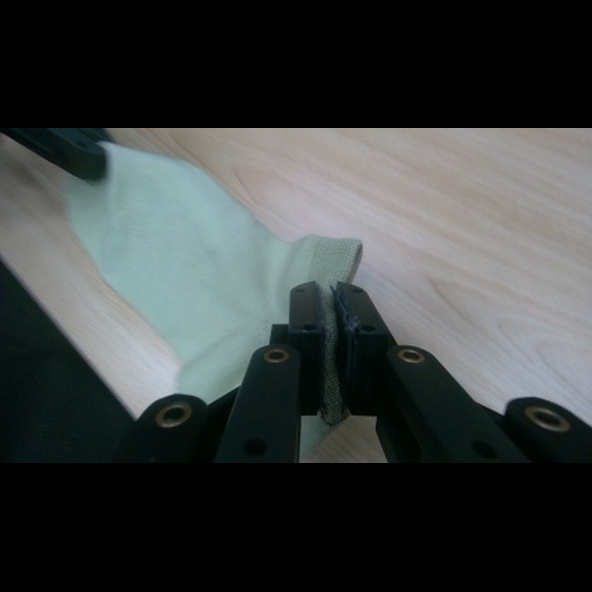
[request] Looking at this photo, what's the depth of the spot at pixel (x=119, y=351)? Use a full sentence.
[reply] Measured from the camera, the spot at pixel (x=119, y=351) is 141 millimetres away.
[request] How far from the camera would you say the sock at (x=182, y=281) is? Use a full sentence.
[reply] The photo places the sock at (x=182, y=281) at a depth of 133 millimetres.
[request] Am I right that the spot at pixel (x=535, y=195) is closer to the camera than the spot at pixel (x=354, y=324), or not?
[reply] No
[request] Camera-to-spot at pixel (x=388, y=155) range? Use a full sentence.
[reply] The z-distance from the camera to the spot at pixel (x=388, y=155) is 170 millimetres.
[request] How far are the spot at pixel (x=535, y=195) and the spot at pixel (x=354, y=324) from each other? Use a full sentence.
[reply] Taking depth into account, the spot at pixel (x=535, y=195) and the spot at pixel (x=354, y=324) are 136 millimetres apart.
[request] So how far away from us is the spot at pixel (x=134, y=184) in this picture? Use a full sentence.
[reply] Looking through the camera, the spot at pixel (x=134, y=184) is about 150 millimetres away.
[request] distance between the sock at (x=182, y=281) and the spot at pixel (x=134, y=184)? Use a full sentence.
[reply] A string stretched from the sock at (x=182, y=281) to the spot at pixel (x=134, y=184) would measure 60 millimetres.
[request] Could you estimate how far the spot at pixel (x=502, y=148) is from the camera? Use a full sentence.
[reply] The spot at pixel (x=502, y=148) has a depth from the camera of 162 millimetres.
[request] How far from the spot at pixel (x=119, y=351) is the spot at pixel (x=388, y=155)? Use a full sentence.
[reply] The segment joining the spot at pixel (x=388, y=155) and the spot at pixel (x=119, y=351) has a length of 173 millimetres.
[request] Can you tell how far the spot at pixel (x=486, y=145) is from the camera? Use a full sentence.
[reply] The spot at pixel (x=486, y=145) appears at a camera distance of 164 millimetres.
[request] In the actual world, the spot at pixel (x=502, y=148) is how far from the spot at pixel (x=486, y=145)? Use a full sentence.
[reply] A string stretched from the spot at pixel (x=502, y=148) to the spot at pixel (x=486, y=145) would measure 8 millimetres.
